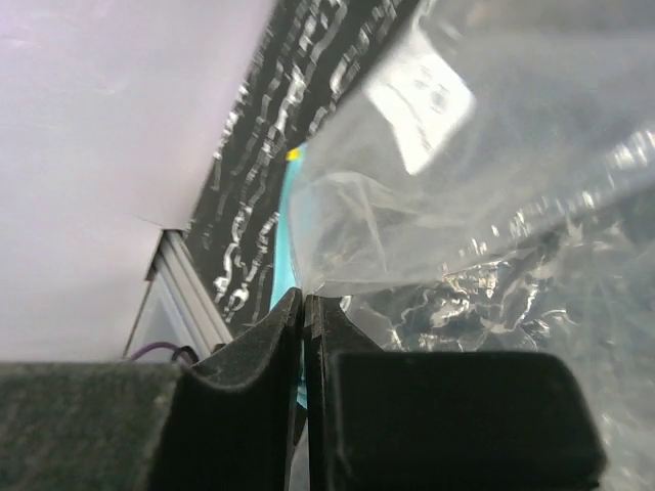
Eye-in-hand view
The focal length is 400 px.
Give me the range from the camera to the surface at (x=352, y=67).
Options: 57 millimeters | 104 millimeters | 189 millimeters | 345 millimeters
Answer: 345 millimeters
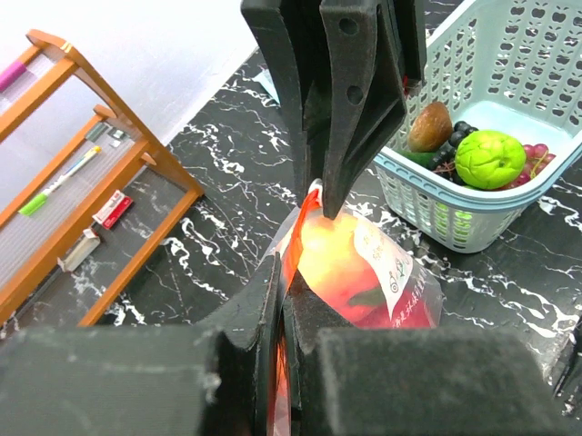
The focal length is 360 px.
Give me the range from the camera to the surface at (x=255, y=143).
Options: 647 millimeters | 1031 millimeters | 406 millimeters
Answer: 647 millimeters
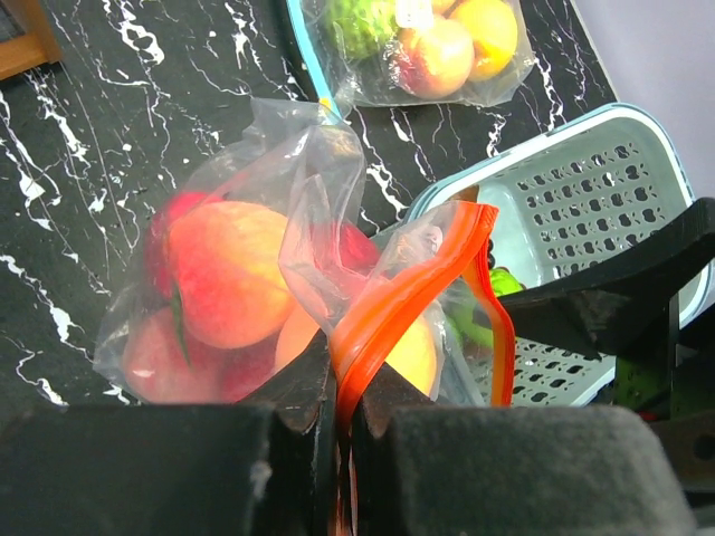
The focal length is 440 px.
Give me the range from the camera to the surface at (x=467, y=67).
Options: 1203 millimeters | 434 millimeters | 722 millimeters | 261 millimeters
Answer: 434 millimeters
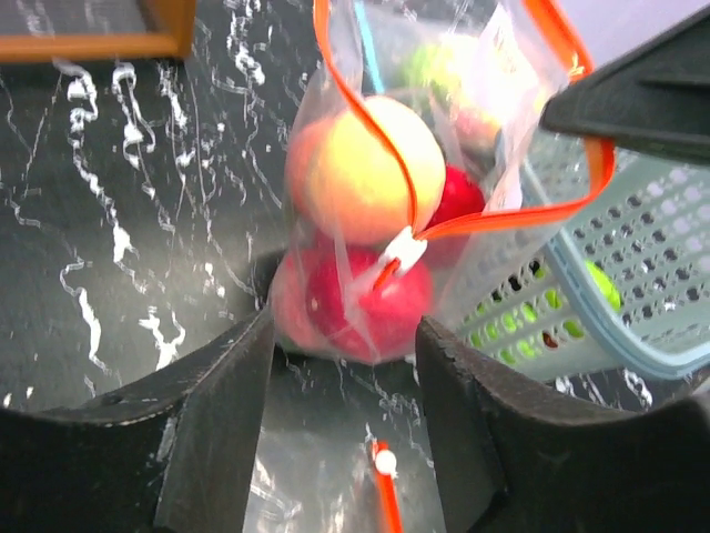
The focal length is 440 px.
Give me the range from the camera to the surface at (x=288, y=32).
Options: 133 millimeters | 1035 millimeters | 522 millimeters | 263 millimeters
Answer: 522 millimeters
